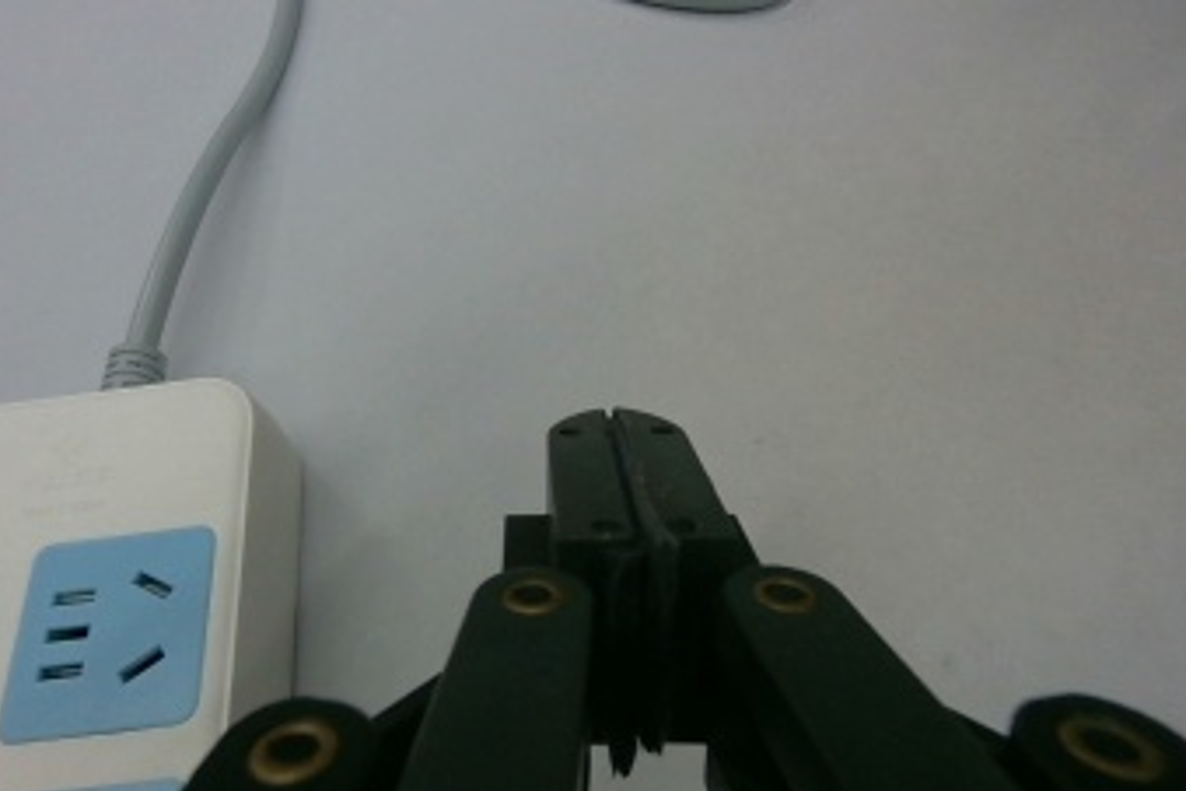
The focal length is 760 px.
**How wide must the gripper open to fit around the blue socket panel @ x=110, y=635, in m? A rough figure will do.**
0.03 m

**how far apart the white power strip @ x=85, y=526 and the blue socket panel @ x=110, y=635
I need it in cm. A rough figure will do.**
2 cm

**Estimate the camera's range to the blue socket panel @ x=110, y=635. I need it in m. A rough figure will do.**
0.13 m

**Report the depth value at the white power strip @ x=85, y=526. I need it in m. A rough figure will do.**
0.14 m

